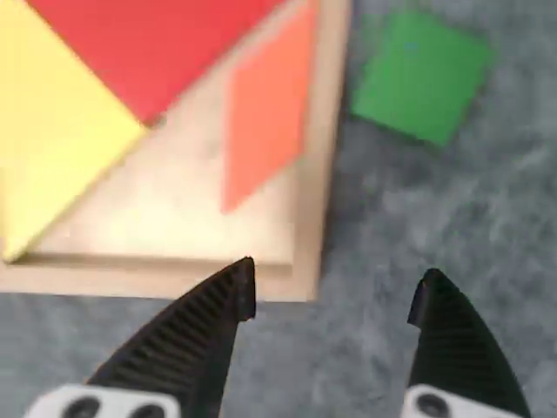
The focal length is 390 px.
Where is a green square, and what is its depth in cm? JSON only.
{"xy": [422, 73], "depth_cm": 13.1}
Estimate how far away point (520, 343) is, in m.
0.165
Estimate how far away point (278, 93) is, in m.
0.132
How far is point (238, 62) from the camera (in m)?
0.131
